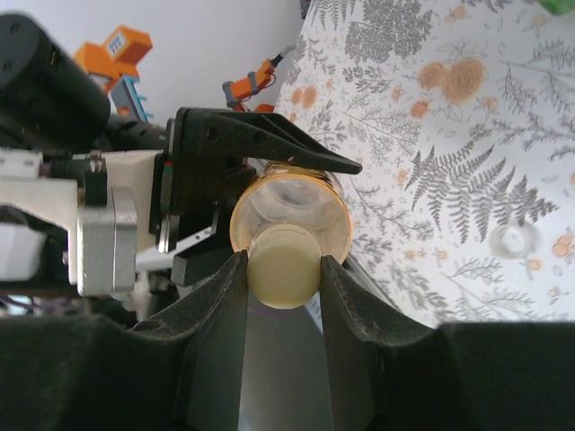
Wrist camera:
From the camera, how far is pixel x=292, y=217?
It's roughly 17.7 centimeters from the lens.
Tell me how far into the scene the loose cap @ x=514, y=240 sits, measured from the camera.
It's about 32.3 centimeters away.
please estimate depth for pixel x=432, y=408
It's 4.4 centimeters away.
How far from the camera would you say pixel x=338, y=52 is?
About 55.1 centimeters.
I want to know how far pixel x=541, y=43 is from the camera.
About 31.4 centimeters from the camera.
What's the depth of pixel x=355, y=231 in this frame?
About 49.6 centimeters.
